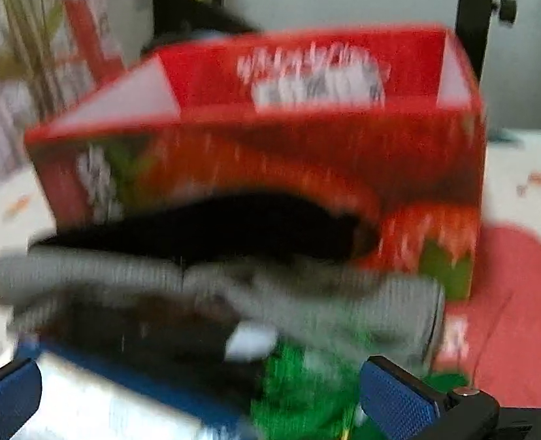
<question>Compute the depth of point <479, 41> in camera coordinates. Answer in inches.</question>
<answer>About 29.8 inches</answer>
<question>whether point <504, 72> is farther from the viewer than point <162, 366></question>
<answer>Yes</answer>
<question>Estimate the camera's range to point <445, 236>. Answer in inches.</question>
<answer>About 10.4 inches</answer>
